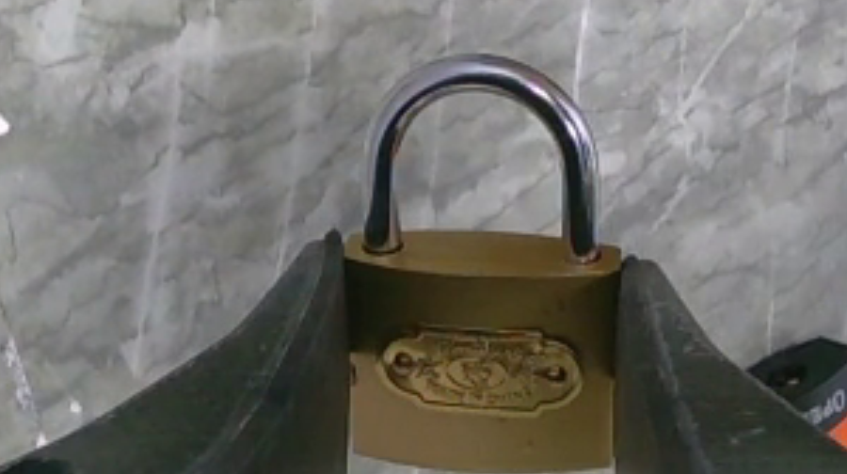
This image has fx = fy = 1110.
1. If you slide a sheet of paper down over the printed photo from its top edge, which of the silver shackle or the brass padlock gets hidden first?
the silver shackle
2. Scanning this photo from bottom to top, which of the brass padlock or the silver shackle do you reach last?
the silver shackle
